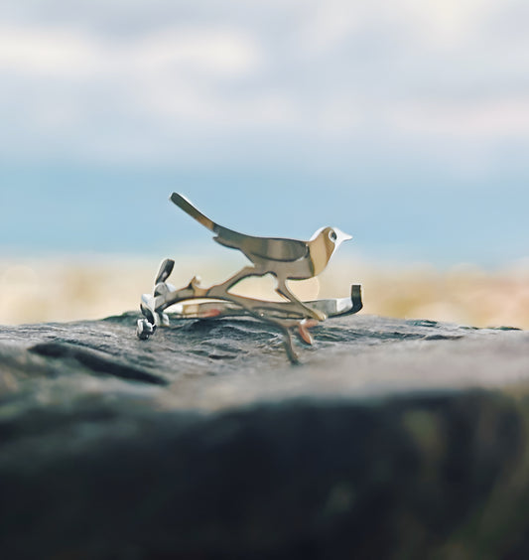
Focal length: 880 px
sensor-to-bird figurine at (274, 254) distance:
21.5 centimeters
